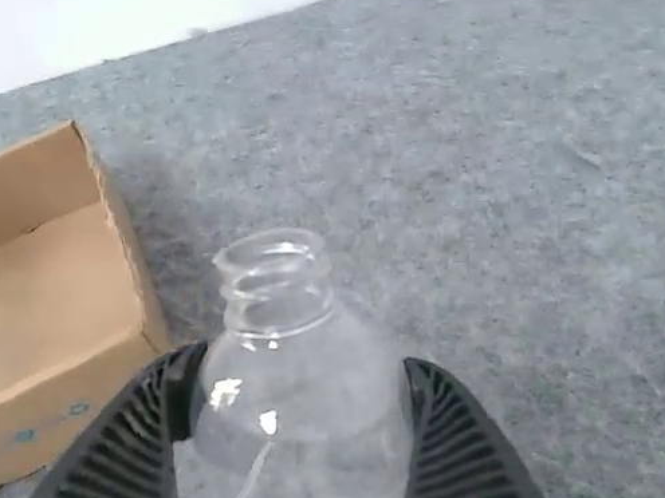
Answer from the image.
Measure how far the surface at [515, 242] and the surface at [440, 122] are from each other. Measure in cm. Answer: 10.7 cm
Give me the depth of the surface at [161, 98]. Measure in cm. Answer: 45.5 cm
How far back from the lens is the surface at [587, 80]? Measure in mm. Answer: 373 mm
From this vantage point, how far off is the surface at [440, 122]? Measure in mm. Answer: 377 mm
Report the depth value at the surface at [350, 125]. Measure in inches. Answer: 15.5 in
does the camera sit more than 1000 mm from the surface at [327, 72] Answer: No
